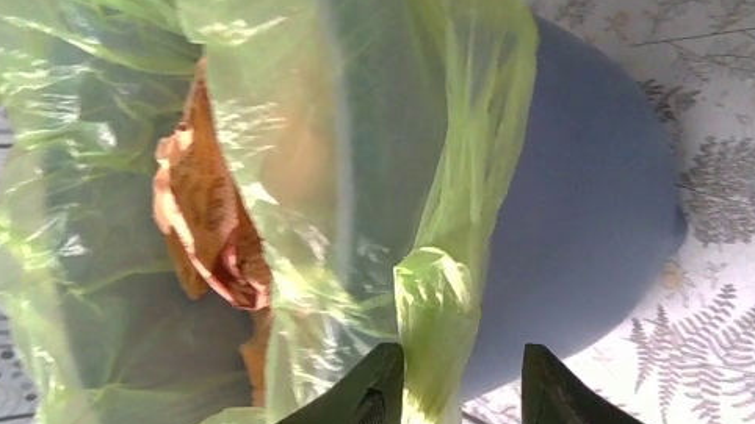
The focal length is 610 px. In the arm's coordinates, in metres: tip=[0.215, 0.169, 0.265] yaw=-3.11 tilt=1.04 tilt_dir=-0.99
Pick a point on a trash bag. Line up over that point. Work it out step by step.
Trash bag: pixel (368, 49)
Where the gripper would land: (459, 352)
Offset right in the image ≈ -0.009 m
Offset up in the image ≈ 0.071 m
Image right, in the arm's axes = (cos(yaw), sin(yaw)) = (cos(-3.11), sin(-3.11)) = (-1.000, -0.032)
Image up, in the arm's axes = (-sin(yaw), cos(yaw)) = (0.032, -1.000)
Move = offset right * image right + offset up * image up = -0.009 * (-1.000, -0.032) + 0.071 * (0.032, -1.000) = (0.011, -0.071) m
Target = tip + move = (0.215, 0.169) + (0.011, -0.071) = (0.226, 0.098) m
Length of the move = sqrt(0.011^2 + (-0.071)^2) = 0.072 m
Lined up before moving (within 0.02 m)? 0.072 >= 0.02, so no
